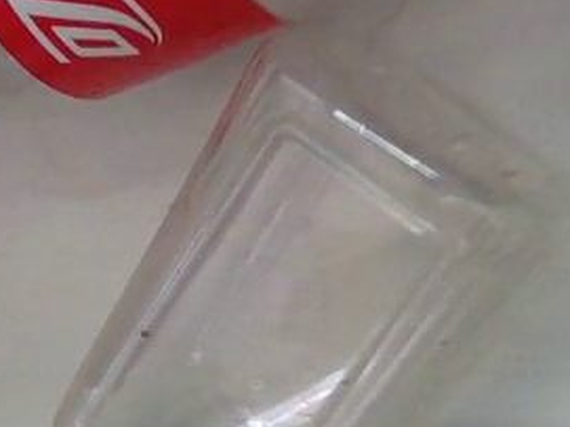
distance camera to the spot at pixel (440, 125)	17 cm
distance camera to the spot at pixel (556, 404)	17 cm
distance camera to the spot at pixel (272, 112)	13 cm
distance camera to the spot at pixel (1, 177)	21 cm
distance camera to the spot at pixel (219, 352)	14 cm
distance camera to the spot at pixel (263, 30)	15 cm
